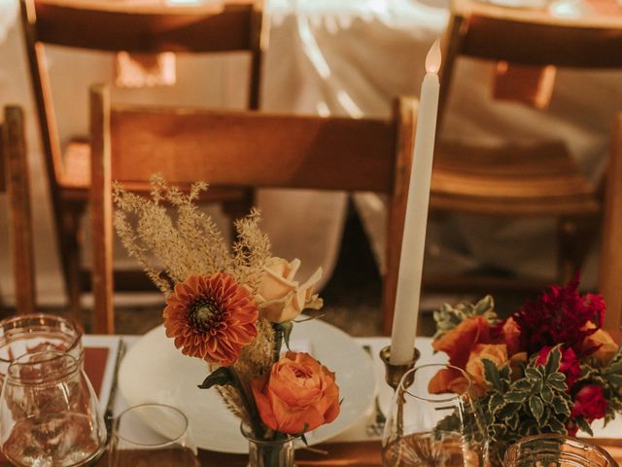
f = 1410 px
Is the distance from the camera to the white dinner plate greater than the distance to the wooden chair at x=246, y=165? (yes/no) No
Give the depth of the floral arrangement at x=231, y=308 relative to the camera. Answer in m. Estimated at 1.10 m.
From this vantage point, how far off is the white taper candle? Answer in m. Close to 1.22 m.
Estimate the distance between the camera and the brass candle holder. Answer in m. It's 1.27 m away.
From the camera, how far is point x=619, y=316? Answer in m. It's about 1.69 m away.
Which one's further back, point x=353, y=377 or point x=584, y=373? The farther one is point x=353, y=377.
